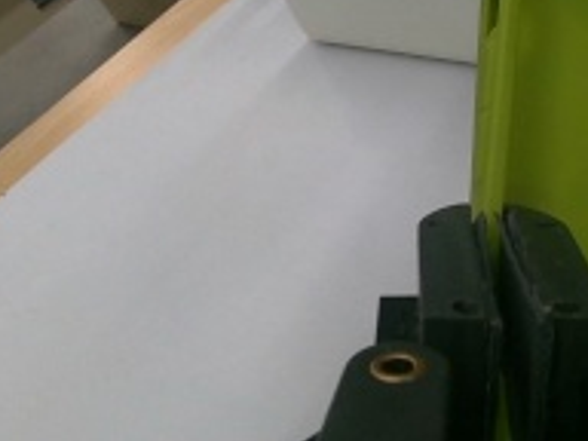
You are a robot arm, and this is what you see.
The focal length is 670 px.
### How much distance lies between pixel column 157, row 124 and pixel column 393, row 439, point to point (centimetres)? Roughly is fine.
38

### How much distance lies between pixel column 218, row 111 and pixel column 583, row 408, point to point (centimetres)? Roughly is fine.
35

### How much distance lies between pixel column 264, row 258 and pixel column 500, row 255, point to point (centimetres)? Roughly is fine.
22

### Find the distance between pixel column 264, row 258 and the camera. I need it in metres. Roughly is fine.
0.30

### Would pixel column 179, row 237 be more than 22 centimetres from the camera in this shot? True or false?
true

